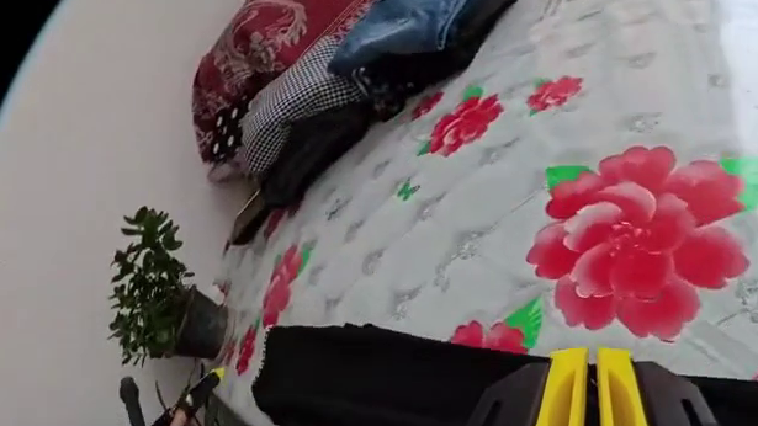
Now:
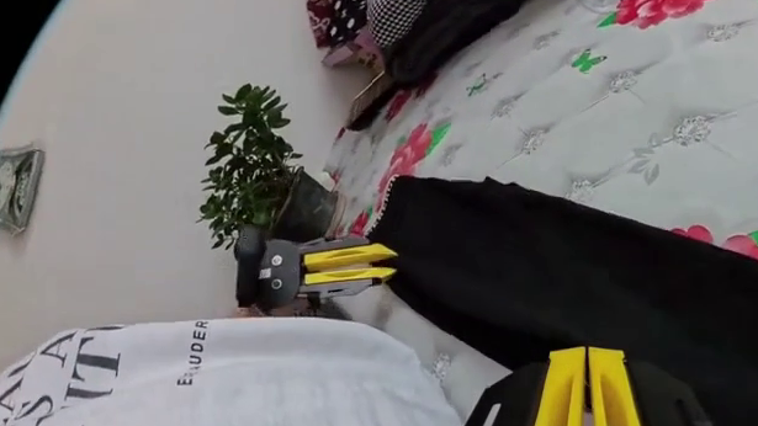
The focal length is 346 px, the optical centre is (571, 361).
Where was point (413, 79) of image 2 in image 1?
[284, 200]
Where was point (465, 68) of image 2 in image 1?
[325, 191]
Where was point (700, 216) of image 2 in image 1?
[474, 313]
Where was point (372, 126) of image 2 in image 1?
[254, 241]
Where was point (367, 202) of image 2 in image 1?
[255, 316]
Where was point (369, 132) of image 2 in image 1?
[251, 246]
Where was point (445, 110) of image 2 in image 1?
[310, 232]
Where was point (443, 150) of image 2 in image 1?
[310, 271]
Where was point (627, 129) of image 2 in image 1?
[430, 251]
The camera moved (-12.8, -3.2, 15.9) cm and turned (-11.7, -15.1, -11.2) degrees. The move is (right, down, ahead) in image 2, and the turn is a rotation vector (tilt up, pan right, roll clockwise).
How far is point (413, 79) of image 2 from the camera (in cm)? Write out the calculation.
In image 1: (284, 200)
Lens distortion: too large to triangulate
Estimated depth ≈ 88.8 cm
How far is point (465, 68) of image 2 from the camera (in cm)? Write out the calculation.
In image 1: (325, 191)
Lens distortion: too large to triangulate
Estimated depth ≈ 77.0 cm
